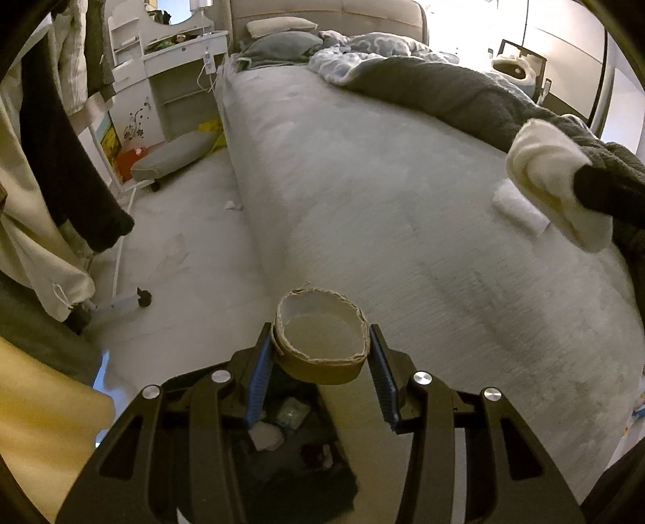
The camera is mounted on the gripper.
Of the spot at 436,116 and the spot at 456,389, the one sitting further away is the spot at 436,116.
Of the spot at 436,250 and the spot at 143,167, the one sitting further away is the spot at 143,167.
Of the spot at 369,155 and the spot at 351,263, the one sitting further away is the spot at 369,155.
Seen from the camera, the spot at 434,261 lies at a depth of 15.6 cm.
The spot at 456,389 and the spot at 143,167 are 128.1 cm apart.
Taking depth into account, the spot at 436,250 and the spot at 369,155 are 13.6 cm apart.
